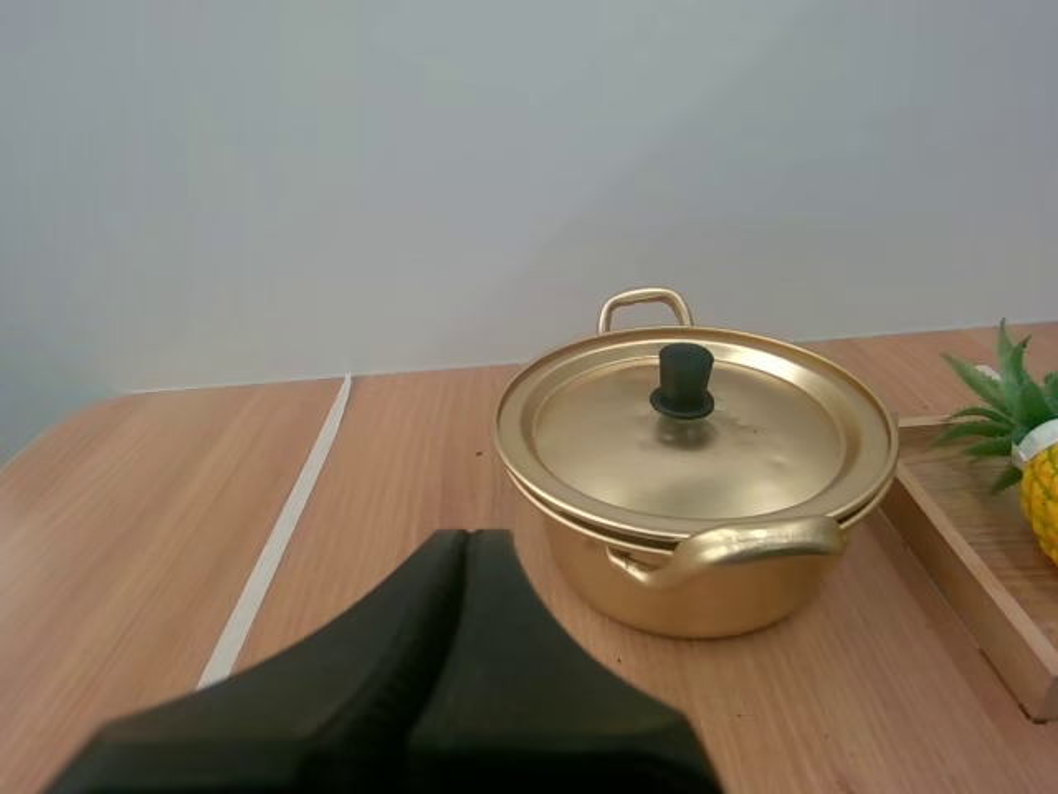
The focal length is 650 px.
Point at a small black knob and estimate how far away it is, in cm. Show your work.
Pixel: (685, 364)
Endpoints: (681, 343), (681, 419)
Apparent size = 419 - 343 = 76 px
Actual size ≈ 3.3 cm
Depth = focal length * actual size / apparent size = 650 * 3.3 / 76 = 28.2 cm
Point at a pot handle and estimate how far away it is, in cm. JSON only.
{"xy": [814, 536], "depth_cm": 19.9}
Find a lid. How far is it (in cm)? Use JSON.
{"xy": [658, 434], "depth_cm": 26.7}
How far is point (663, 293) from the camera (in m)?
0.36
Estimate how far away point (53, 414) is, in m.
0.52
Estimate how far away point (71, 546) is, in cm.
35.1
